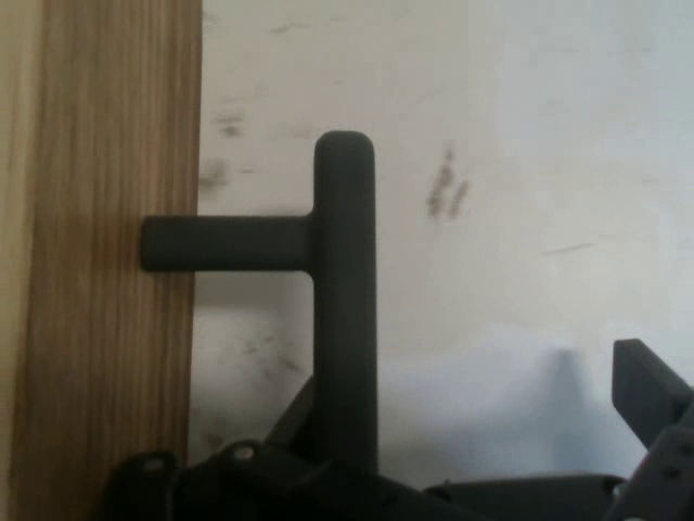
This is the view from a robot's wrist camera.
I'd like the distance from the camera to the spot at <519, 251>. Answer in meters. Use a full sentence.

The distance between the lens and the spot at <519, 251> is 0.222 meters.

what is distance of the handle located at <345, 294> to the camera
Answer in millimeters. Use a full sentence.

The handle located at <345, 294> has a depth from the camera of 141 millimeters.

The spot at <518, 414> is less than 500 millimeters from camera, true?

yes

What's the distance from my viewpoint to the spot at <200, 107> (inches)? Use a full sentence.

The spot at <200, 107> has a depth from the camera of 9.1 inches.

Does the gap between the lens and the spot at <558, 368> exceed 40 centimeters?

no

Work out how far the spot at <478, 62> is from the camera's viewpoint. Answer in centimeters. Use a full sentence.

The range from the camera to the spot at <478, 62> is 23.0 centimeters.

